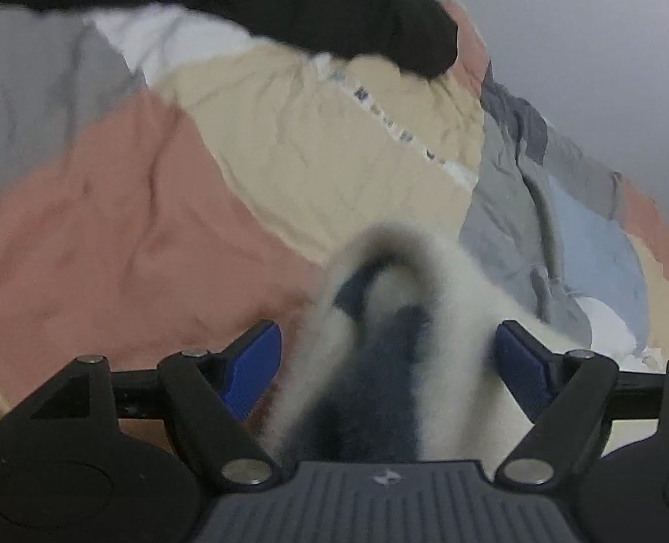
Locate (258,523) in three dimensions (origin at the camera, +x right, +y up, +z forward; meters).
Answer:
(-0.011, -0.032, 0.054)

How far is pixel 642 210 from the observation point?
68.4 centimetres

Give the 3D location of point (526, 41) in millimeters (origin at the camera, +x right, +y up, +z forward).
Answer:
(680, 828, 1473)

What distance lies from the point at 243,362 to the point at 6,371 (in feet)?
0.375

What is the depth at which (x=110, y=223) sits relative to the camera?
23.1 cm

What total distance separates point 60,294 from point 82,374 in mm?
123

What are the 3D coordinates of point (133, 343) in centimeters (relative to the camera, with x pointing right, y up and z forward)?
(-8.8, -3.3, 19.4)

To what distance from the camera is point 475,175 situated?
1.602 ft

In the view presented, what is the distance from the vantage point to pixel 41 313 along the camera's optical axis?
0.590ft

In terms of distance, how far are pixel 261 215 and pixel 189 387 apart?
8.53 inches

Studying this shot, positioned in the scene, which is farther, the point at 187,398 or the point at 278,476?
the point at 187,398

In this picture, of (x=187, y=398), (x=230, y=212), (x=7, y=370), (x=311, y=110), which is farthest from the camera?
(x=311, y=110)

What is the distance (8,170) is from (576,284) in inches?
20.50

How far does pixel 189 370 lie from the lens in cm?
9.8

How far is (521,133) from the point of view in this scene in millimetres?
641

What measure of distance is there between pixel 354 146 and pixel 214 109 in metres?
0.130

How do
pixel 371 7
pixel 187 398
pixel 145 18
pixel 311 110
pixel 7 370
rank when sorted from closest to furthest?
pixel 187 398 → pixel 7 370 → pixel 145 18 → pixel 311 110 → pixel 371 7

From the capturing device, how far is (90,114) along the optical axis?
256 mm

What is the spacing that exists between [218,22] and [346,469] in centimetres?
41.6

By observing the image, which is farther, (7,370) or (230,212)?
(230,212)

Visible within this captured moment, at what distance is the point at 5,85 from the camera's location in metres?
0.229

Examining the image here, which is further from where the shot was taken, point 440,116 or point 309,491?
point 440,116

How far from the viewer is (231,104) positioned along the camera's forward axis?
0.336m
